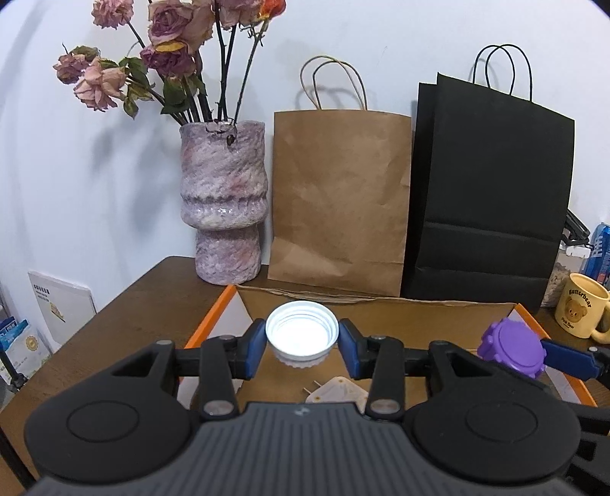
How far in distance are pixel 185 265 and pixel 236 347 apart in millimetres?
426

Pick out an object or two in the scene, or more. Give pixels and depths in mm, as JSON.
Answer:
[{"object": "wooden table", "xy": [145, 301], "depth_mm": 370}, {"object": "pale plug adapter", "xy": [337, 391], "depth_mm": 210}, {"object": "brown paper bag", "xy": [339, 198], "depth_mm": 401}, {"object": "white lid", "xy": [302, 336], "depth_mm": 142}, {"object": "black paper bag", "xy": [492, 198], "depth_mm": 323}, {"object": "cardboard box", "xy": [381, 305], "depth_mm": 284}]

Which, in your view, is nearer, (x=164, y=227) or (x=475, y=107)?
(x=475, y=107)

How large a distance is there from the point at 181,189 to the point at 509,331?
42.0cm

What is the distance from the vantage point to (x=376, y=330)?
297 mm

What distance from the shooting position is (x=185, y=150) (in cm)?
35.0

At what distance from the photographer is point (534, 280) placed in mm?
345

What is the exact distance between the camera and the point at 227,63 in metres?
0.279

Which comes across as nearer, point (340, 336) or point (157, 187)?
point (340, 336)

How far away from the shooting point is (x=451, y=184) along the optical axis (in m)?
0.328

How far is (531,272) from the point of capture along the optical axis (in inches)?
13.50

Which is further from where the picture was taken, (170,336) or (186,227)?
(186,227)

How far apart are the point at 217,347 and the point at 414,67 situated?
480 mm

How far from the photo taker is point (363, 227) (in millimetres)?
402

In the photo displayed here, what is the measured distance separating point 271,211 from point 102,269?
50.7 cm

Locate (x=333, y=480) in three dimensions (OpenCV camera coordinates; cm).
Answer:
(0.5, 3.9, 3.8)

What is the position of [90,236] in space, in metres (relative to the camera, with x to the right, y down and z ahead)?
(-0.547, -0.046, 0.582)

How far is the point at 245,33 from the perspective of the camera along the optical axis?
374 mm
